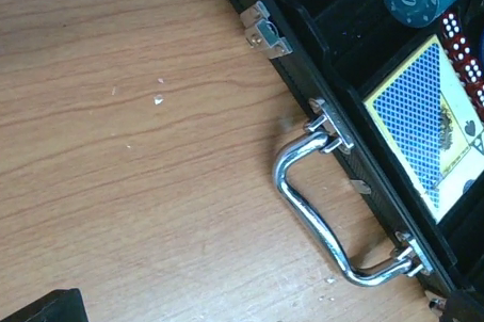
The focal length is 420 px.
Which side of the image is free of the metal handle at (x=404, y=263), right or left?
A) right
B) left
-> B)
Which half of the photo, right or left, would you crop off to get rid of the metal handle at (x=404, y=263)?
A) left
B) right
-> B)
